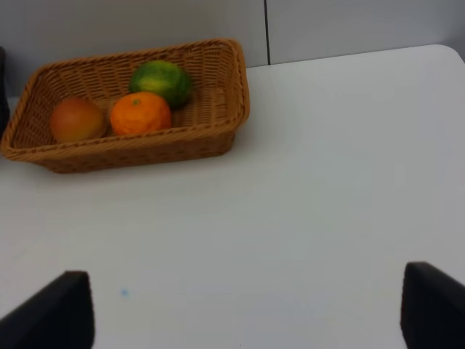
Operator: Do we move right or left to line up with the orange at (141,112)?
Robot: Left.
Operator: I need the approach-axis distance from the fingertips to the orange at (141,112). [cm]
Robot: 41.1 centimetres.
